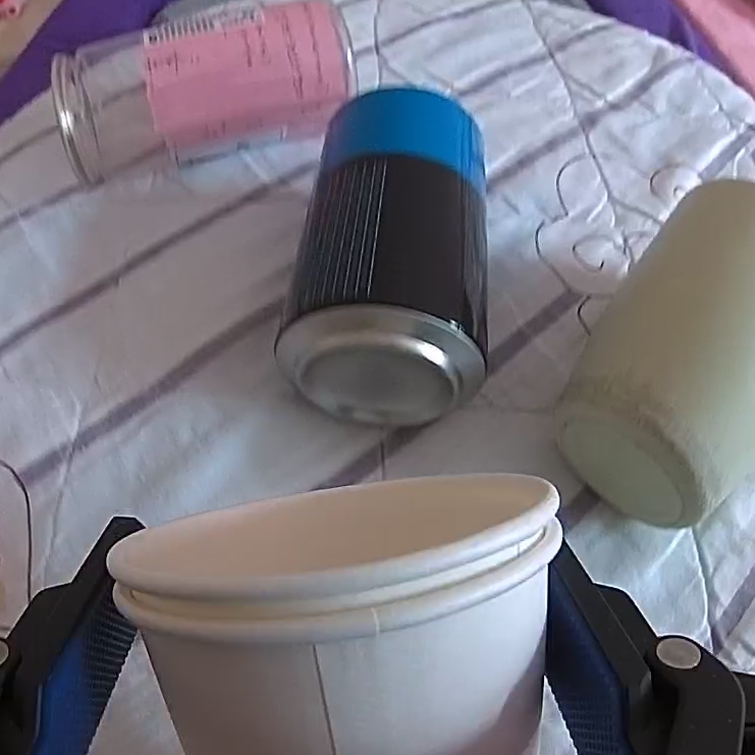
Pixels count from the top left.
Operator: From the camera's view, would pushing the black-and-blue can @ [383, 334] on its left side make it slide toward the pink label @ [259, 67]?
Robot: No.
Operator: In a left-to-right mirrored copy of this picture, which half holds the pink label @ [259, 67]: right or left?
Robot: Right.
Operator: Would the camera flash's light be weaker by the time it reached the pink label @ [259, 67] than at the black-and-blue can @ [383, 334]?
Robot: Yes.
